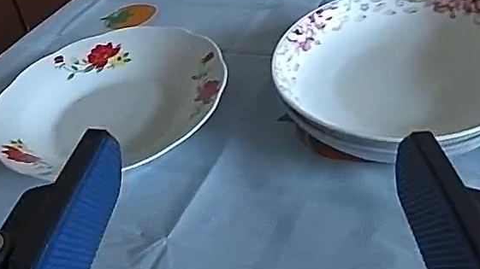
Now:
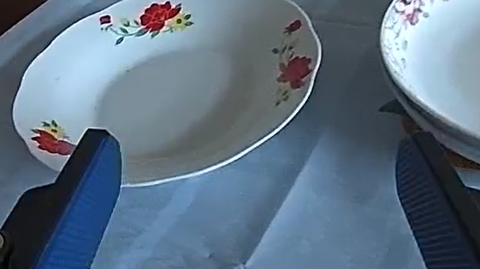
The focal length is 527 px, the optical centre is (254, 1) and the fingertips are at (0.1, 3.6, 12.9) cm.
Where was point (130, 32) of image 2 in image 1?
[79, 68]
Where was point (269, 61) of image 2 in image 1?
[189, 85]
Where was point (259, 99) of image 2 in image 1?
[181, 115]
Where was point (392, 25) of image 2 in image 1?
[284, 51]
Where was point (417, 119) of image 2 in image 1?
[301, 124]
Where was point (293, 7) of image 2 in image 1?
[209, 42]
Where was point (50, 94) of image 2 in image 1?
[15, 120]
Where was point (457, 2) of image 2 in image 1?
[346, 30]
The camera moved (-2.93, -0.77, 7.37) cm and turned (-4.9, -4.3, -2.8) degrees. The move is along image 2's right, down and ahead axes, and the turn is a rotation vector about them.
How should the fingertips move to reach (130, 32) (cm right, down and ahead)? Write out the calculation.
In image 1: (79, 68)
Lens distortion: too large to triangulate
Depth ≈ 35.2 cm
Right of the camera ≈ -8.5 cm
Down from the camera ≈ 2.1 cm
Offset = (right, down, depth) - fingertips = (-8.5, 2.1, 35.2) - (0.1, 3.6, 12.9) = (-8.6, -1.5, 22.3) cm
Is that point where the fingertips would close? no
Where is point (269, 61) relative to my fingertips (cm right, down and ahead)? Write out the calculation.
In image 1: (189, 85)
Lens distortion: small
Without the rotation = (189, 85) rotated by (4.9, 4.3, 2.8) degrees = (226, 37)
Disparity in x = 226 - 269 = -43 px
Pixels from centre = 226 - 254 = -28 px
Depth = (focal length · move right - pixels from centre · move ahead) / disparity = (527 · (-2.93) - (-28) · 7.37) / (-43) = (-1544.11 - (-206.36)) / (-43) = -1337.75 / (-43) = 31.1 cm
Right of the camera = (x - centre x) · depth / focal length = (269 - 254) · 31.1 / 527 = 0.9 cm
Down from the camera = (y - centre y) · depth / focal length = (61 - 1) · 31.1 / 527 = 3.5 cm
Offset = (right, down, depth) - fingertips = (0.9, 3.5, 31.1) - (0.1, 3.6, 12.9) = (0.8, -0.1, 18.2) cm
Is that point where the fingertips would close? no
